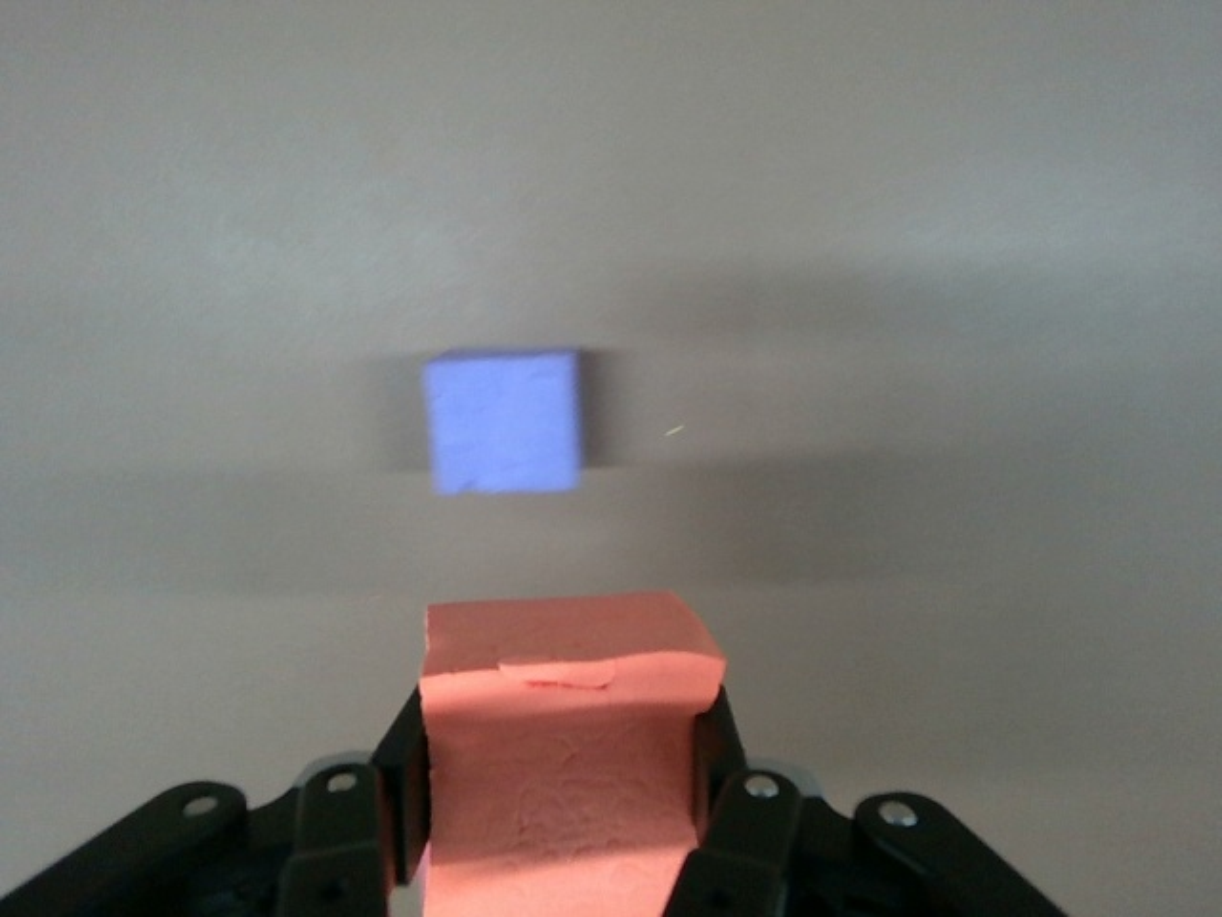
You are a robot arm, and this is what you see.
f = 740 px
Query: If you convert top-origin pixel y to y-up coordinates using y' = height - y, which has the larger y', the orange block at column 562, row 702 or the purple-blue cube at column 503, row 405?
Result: The purple-blue cube.
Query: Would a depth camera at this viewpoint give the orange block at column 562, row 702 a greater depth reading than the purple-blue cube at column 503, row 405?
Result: No.
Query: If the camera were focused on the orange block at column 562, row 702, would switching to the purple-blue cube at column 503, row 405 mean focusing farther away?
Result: Yes.
